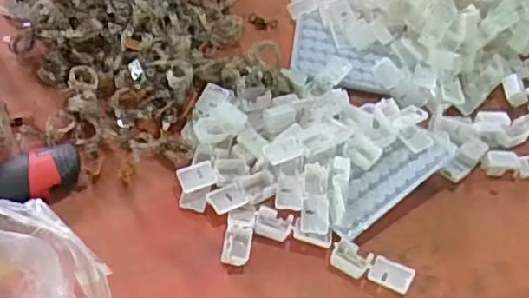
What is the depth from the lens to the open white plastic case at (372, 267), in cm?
42.6
